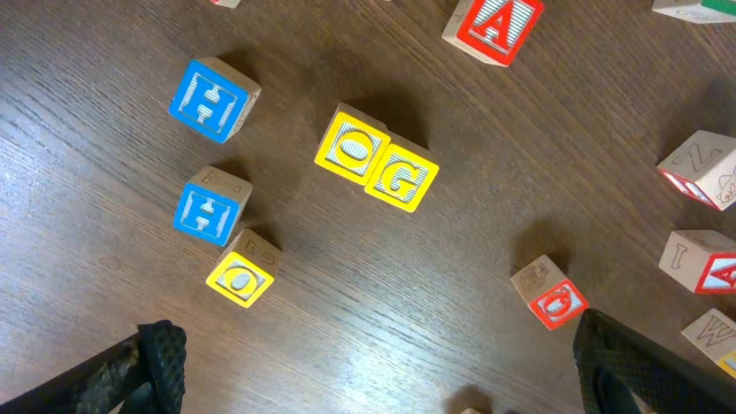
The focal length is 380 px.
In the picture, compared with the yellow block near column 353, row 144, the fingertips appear lower.
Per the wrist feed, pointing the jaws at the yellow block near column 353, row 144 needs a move up.
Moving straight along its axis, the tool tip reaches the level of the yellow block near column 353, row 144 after 11 cm.
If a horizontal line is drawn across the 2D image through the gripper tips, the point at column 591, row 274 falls above it.
